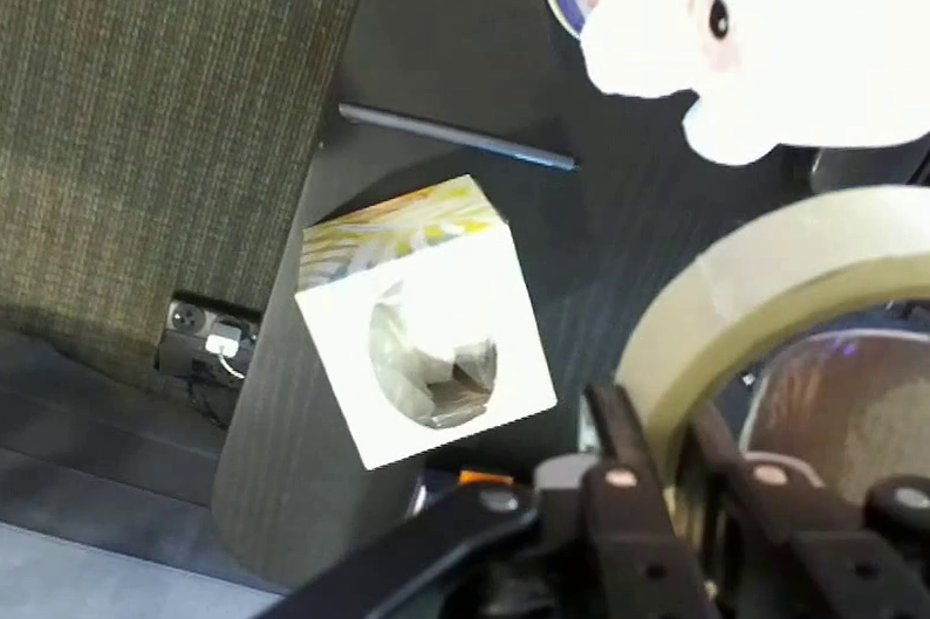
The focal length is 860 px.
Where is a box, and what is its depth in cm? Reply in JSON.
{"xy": [415, 305], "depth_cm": 46.4}
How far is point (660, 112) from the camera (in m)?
0.559
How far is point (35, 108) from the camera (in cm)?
114.7
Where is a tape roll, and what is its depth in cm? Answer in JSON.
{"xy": [862, 247], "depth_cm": 13.7}
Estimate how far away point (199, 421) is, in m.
1.289
